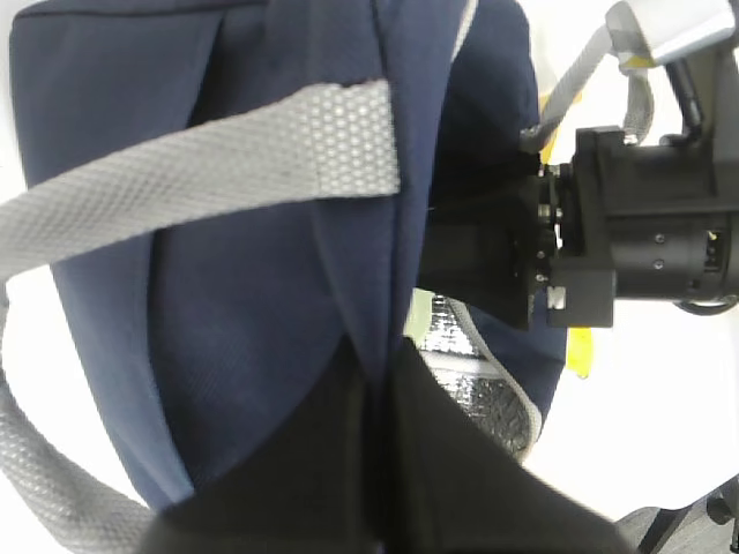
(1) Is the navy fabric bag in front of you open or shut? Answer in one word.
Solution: Open
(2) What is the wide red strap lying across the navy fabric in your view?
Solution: The wide strap is grey, not red.
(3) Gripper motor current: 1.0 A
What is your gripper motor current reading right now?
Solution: 1.0 A
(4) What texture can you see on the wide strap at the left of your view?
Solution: It has a coarse, woven texture with a fine bumpy weave.
(5) Which of the grey strap at (218, 167) and the spot at (194, 308) is at the greater distance from the camera?
Solution: the spot at (194, 308)
